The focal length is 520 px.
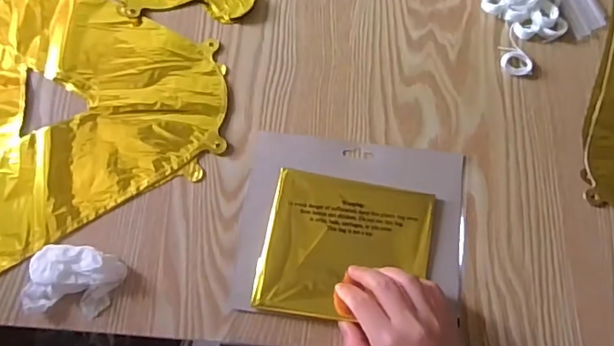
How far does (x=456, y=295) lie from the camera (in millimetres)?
452

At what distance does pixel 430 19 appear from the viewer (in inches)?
21.05

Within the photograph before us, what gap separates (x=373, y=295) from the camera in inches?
15.99

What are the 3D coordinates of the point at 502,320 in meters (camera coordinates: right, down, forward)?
(0.167, 0.127, 0.449)

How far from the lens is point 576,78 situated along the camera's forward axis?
515 millimetres

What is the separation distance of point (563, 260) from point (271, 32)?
0.350 meters

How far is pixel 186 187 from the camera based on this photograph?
48.2 cm

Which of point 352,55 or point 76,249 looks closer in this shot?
point 76,249

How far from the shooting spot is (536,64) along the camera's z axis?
517mm

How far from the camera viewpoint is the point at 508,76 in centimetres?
51.2

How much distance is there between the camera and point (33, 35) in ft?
1.724

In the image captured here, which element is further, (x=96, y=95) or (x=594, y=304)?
(x=96, y=95)

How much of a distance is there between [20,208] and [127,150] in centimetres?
11.1

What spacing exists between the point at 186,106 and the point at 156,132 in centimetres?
3.9

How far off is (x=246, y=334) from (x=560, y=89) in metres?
0.379

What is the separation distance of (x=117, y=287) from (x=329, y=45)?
0.306m

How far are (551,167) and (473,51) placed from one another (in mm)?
136

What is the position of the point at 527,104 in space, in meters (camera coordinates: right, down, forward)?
(0.216, -0.067, 0.509)

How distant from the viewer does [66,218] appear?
0.476 m

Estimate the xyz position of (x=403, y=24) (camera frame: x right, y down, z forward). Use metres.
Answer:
(0.098, -0.153, 0.531)
